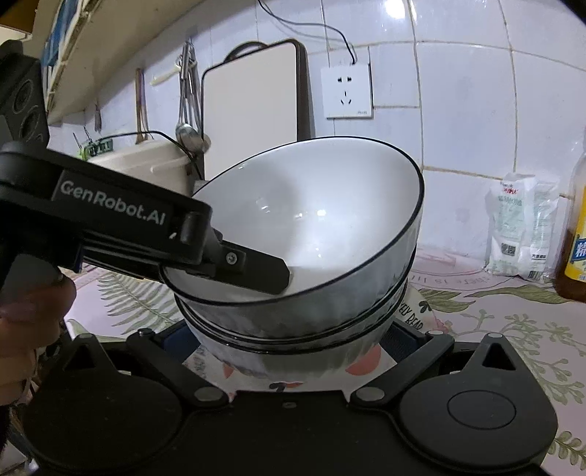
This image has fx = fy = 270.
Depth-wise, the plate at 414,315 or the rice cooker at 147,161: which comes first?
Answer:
the plate
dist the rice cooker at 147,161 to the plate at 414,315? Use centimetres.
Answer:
57.0 centimetres
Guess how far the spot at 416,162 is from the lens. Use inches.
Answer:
14.7 inches
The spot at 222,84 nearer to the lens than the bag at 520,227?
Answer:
no
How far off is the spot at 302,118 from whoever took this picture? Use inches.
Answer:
17.0 inches
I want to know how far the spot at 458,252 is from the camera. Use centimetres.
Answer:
38.3 centimetres
